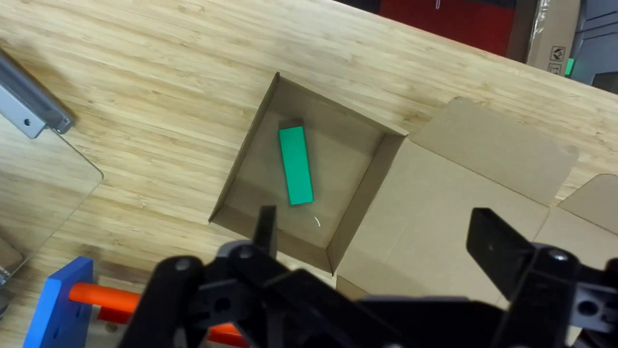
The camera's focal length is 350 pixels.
What's the end-to-end length of the green block at (290, 134)? -> Roughly 9.0 centimeters.
Verify: width of the green block at (290, 134) > 5 centimeters? True or false? -> false
